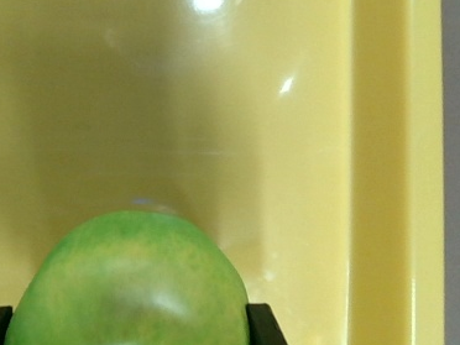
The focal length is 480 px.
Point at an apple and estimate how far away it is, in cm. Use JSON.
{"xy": [127, 336], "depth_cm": 12.6}
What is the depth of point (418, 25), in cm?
19.3
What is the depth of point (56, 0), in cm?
20.9
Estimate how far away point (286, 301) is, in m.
0.203
